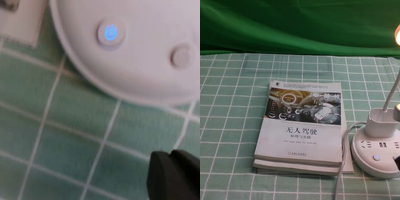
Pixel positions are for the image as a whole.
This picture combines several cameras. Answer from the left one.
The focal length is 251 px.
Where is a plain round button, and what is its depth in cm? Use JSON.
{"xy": [180, 56], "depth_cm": 14.2}
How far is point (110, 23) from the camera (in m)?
0.14
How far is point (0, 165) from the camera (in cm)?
20.3
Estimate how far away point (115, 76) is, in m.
0.15
